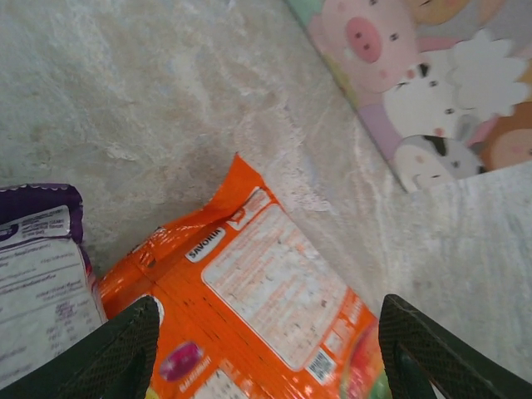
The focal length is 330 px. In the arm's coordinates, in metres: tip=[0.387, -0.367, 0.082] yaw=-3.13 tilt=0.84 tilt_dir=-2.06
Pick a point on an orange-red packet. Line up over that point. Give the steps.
Orange-red packet: at (261, 322)
Going straight down, the gripper lands at: (210, 302)
Error right in the picture: about 0.023 m
Error up in the picture: about -0.008 m
Picture right, in the arm's axes = (cos(yaw), sin(yaw)) = (cos(-3.13), sin(-3.13)) = (-1.000, -0.012)
Picture up, in the arm's axes = (-sin(yaw), cos(yaw)) = (0.012, -1.000)
Move = error right * picture right + error up * picture up = 0.023 * (-1.000, -0.012) + (-0.008) * (0.012, -1.000) = (-0.023, 0.008) m
New position = tip + move = (0.387, -0.367) + (-0.023, 0.008) = (0.364, -0.359) m
Distance to move = sqrt((-0.023)^2 + 0.008^2) = 0.024 m
Already lined up (within 0.02 m)? 0.024 >= 0.02, so no
